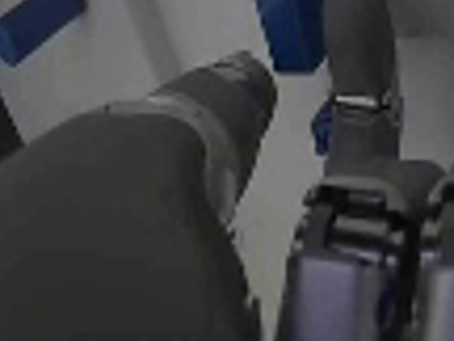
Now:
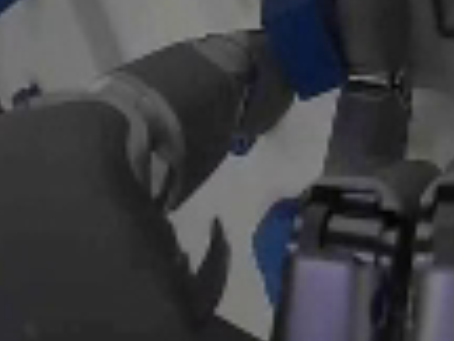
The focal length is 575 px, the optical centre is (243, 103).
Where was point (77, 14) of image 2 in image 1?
[137, 25]
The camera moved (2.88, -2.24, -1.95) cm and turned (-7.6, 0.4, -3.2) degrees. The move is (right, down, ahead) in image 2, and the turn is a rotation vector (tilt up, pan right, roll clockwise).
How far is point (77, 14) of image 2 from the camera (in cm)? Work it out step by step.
Same point in image 1: (137, 25)
Lens distortion: too large to triangulate
Depth by eye: about 22.4 cm
